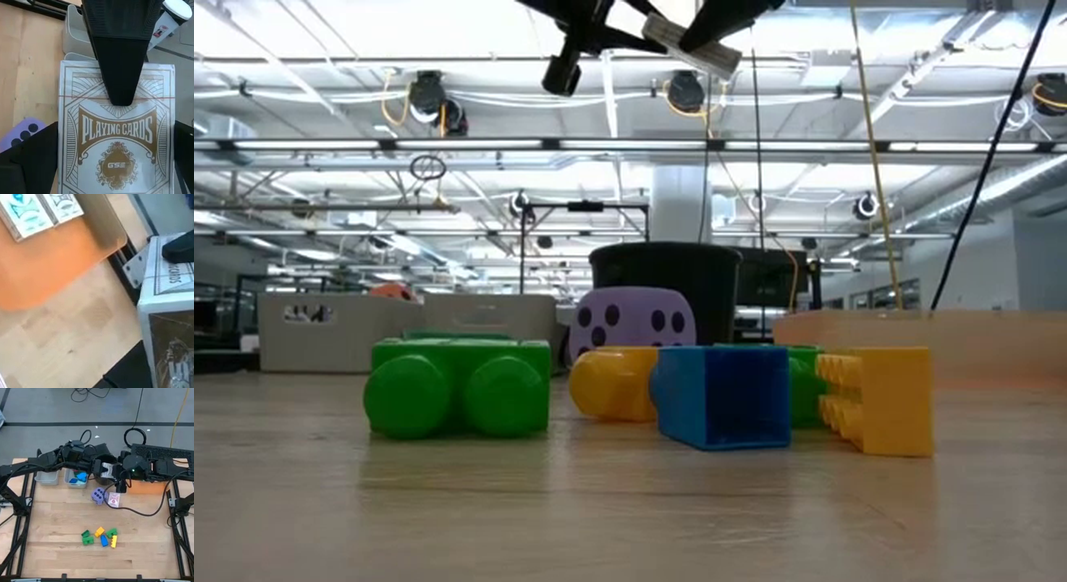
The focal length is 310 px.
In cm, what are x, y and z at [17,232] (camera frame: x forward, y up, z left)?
(45.9, 8.3, 10.9)

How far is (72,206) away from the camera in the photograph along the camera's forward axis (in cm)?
54.5

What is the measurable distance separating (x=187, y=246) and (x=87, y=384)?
0.409 meters

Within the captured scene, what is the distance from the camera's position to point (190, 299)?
0.079 m

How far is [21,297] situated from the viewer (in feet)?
1.475

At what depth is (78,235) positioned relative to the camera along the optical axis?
0.561 metres

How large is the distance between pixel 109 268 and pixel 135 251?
0.082 meters

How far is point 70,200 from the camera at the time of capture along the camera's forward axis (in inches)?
21.48

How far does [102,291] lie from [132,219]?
220 millimetres

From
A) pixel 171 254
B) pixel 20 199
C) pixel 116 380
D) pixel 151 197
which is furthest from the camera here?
pixel 151 197

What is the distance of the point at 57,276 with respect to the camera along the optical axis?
50.3 centimetres

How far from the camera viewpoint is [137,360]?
86 mm

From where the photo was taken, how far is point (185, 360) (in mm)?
86

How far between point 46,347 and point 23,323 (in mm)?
48

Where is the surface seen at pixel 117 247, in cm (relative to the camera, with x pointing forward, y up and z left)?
(53.8, 7.6, -3.8)

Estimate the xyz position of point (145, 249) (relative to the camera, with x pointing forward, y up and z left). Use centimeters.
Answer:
(67.5, 9.2, -10.8)

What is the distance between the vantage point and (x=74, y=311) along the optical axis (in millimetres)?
511

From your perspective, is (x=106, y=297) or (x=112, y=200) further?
(x=112, y=200)

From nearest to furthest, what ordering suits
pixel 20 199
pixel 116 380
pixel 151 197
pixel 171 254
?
1. pixel 116 380
2. pixel 171 254
3. pixel 20 199
4. pixel 151 197

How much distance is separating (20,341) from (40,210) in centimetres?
20.2

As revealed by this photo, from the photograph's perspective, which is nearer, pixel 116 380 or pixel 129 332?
pixel 116 380

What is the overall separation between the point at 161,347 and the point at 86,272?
1.557ft

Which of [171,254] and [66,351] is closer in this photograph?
[171,254]
